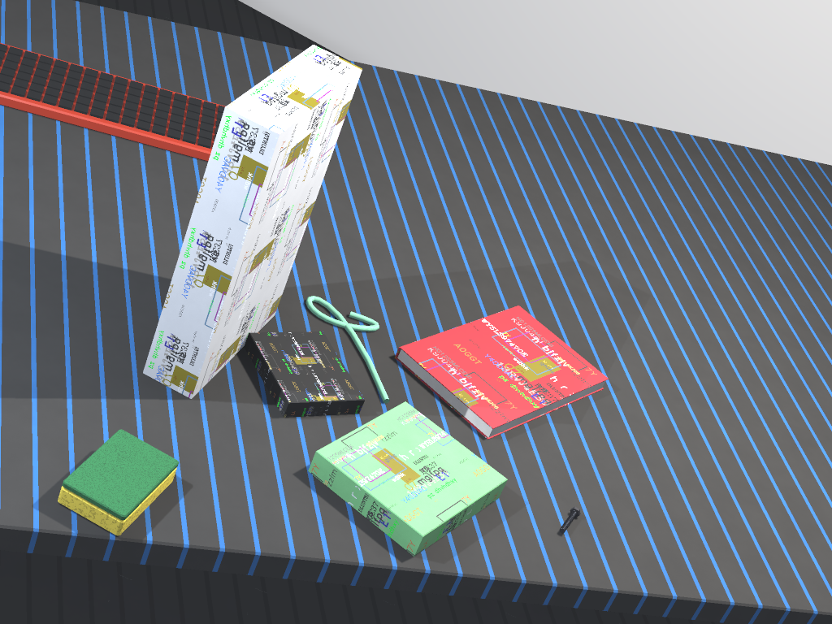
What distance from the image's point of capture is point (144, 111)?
2.013 metres

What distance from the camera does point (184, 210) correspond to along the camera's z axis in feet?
6.217

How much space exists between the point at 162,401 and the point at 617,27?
240.1 cm

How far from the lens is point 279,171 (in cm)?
151.7

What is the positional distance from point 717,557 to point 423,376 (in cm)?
36.4

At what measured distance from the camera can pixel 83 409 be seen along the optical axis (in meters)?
1.554

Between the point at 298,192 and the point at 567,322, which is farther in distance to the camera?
the point at 567,322

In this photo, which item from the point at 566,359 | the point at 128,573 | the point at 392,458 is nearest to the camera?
the point at 392,458

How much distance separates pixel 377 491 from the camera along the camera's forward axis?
1.557 metres

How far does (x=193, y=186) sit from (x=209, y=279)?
41.7 centimetres

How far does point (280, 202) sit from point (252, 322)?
0.177 meters

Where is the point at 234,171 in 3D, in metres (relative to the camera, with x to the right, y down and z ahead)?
(-0.165, -0.127, 1.488)

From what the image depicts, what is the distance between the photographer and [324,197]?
6.648 feet

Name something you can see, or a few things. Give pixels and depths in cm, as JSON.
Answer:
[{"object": "box", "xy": [408, 477], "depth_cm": 159.0}]

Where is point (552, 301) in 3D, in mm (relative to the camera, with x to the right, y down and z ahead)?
(166, -12, 2006)

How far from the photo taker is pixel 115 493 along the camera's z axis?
1438 mm

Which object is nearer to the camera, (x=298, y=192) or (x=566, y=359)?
(x=298, y=192)

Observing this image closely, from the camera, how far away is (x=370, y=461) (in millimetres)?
1591
